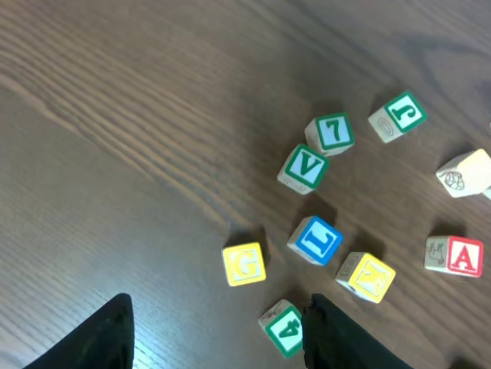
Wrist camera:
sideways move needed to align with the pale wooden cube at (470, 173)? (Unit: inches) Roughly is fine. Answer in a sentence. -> The left-right offset of the pale wooden cube at (470, 173) with respect to the end effector is 9 inches to the right.
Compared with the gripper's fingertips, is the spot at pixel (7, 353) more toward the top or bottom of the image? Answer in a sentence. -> The spot at pixel (7, 353) is closer to the bottom edge than the gripper's fingertips.
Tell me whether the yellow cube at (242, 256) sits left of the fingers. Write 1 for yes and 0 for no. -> 0
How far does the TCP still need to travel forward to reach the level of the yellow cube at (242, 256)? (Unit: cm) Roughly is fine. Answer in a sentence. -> In the pointing direction, the distance still to close between the jaws and the yellow cube at (242, 256) is 15 centimeters.
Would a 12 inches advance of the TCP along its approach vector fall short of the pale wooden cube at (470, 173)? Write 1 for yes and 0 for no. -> 0
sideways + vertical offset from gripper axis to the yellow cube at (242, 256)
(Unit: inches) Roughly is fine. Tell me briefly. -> You'd move 1 inch to the right and 4 inches down.
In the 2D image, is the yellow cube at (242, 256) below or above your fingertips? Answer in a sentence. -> In the 2D image, the yellow cube at (242, 256) is above the fingertips.
